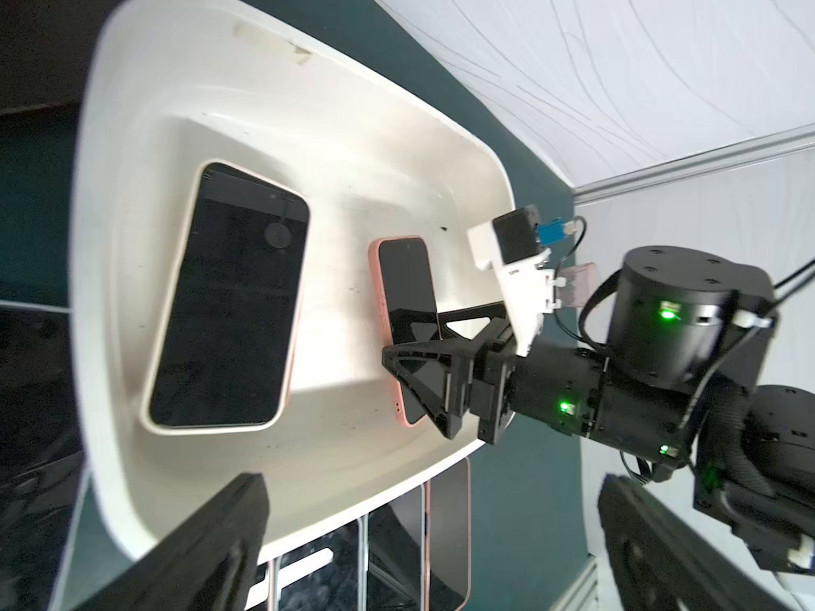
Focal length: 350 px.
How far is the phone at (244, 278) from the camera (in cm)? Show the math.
True span ≈ 14.6 cm
Edges: (210, 430), (267, 182)
Span in the image = sqrt((267 - 210)^2 + (430 - 182)^2) = 254 px
Depth = focal length * true span / span in the image = 350 * 14.6 / 254 = 20.1 cm
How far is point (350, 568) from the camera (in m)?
0.30
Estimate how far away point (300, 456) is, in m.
0.27
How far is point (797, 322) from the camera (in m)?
0.56
